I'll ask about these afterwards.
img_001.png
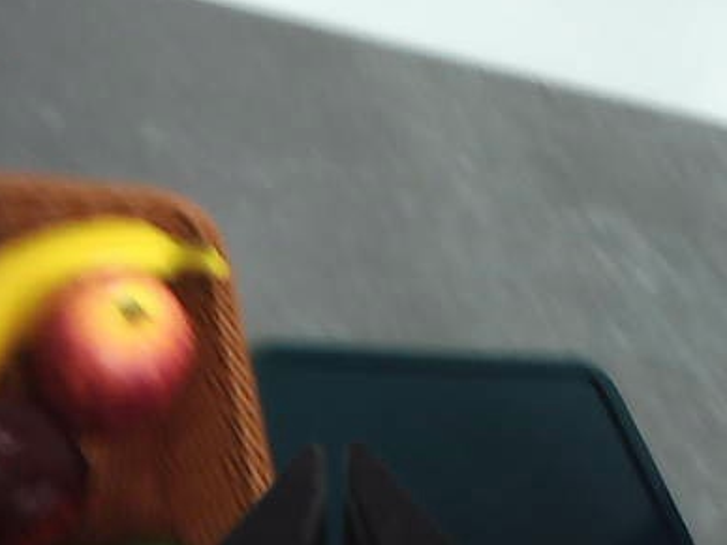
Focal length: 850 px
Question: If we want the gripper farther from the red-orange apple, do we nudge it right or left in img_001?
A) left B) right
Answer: B)

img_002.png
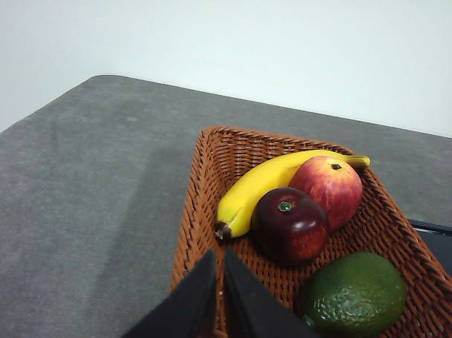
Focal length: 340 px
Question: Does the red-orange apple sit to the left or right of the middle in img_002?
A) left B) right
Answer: B)

